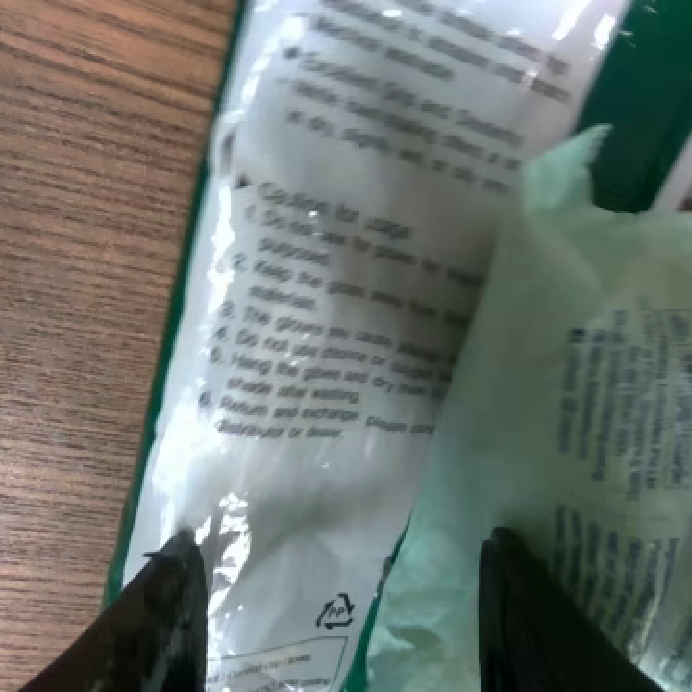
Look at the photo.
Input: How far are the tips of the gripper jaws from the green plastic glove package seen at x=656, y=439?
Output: around 2 inches
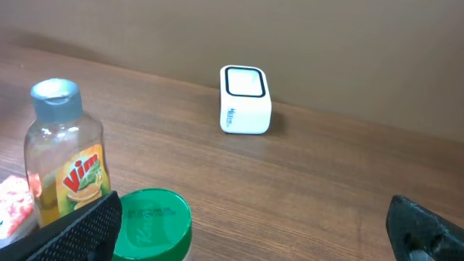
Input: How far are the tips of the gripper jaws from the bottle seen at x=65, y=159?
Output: around 8 inches
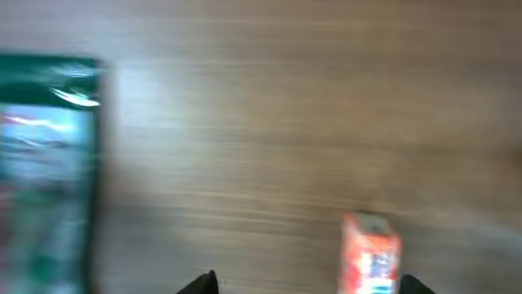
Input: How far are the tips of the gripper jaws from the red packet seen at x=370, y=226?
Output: around 4 inches
